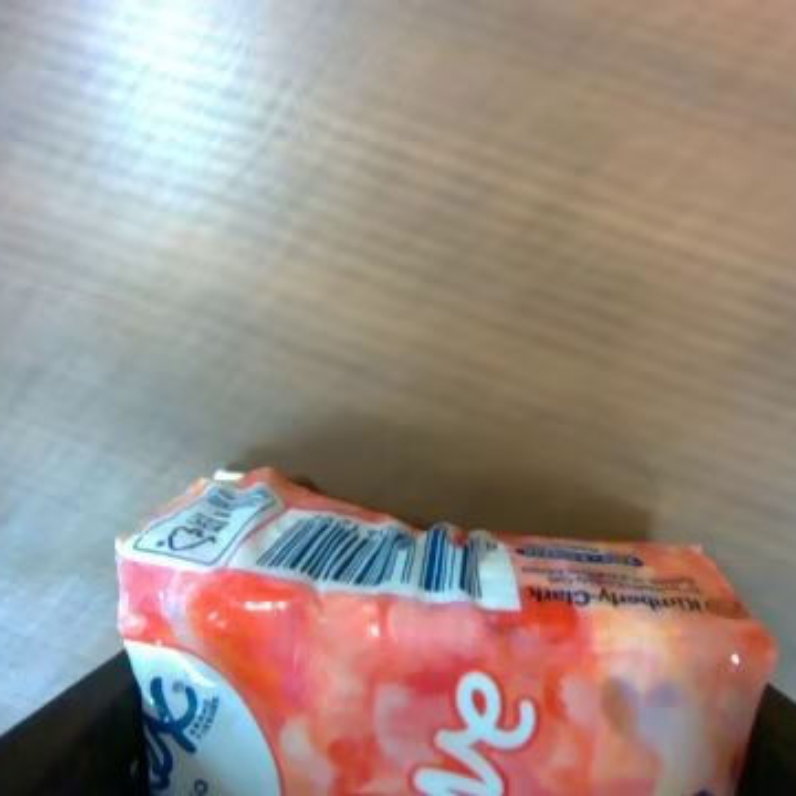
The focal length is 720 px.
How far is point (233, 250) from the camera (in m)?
0.099
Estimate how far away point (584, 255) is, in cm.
9.3
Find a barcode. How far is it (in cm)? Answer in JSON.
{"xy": [357, 549], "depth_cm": 8.0}
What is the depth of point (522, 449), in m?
0.097
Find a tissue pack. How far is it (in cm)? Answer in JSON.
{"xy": [434, 662], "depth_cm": 6.7}
